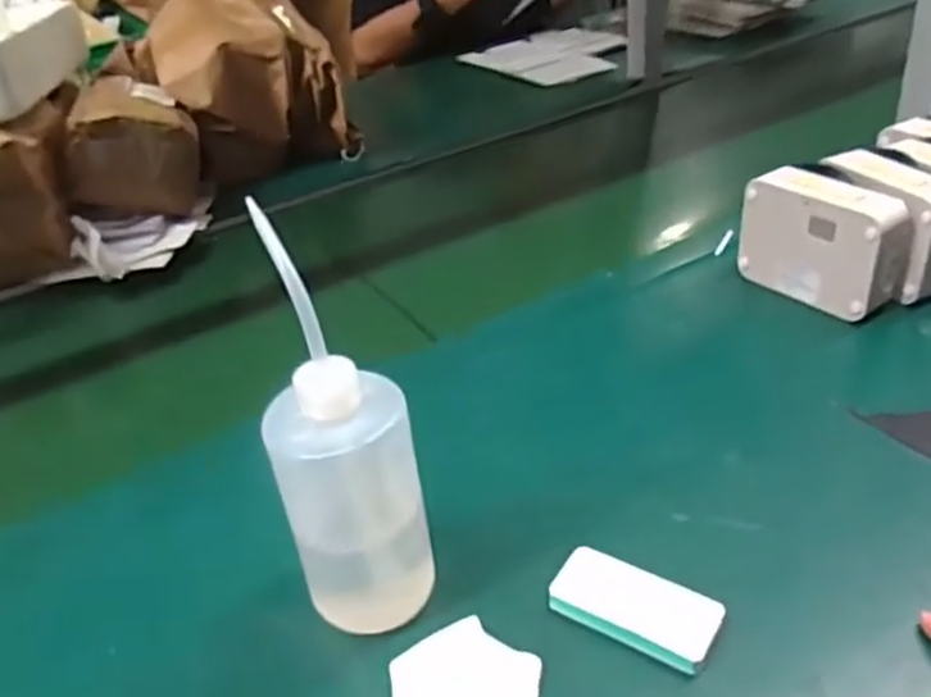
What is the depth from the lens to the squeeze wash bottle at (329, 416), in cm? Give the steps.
Opposite edges: (252, 198), (329, 623)
Physical size across the view ≈ 23.9 cm
Size in pixels = √((329 − 252)² + (623 − 198)²) = 432 px
Focal length ≈ 840 px
Depth = focal length × physical size ÷ size in pixels = 840 × 23.9 ÷ 432 = 46.5 cm
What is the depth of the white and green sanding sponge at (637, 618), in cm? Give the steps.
Opposite edges: (558, 571), (711, 646)
Physical size across the view ≈ 9.9 cm
Size in pixels = √((711 − 558)² + (646 − 571)²) = 170 px
Depth = focal length × physical size ÷ size in pixels = 840 × 9.9 ÷ 170 = 48.9 cm
